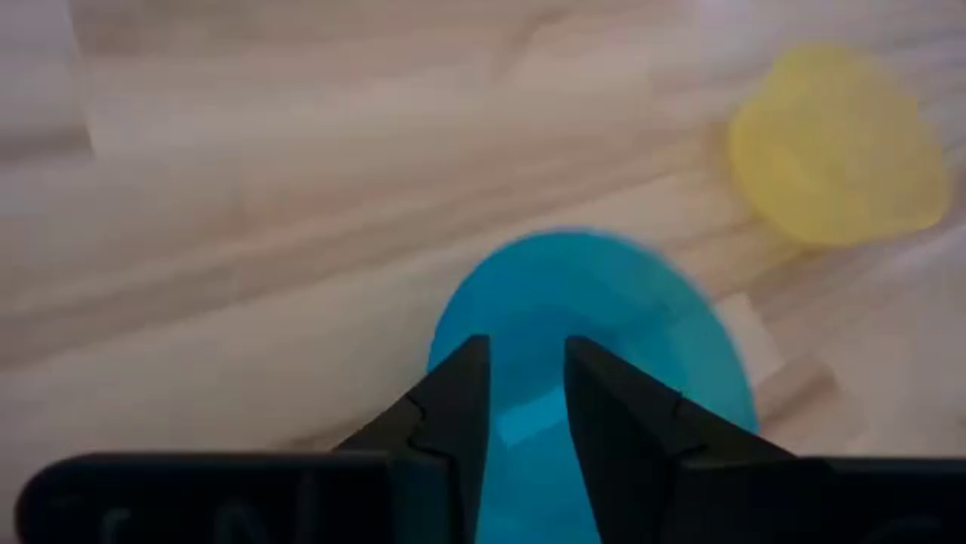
For the yellow bowl, the width is 11.6 cm.
Looking through the camera, the yellow bowl is about 31.3 cm away.
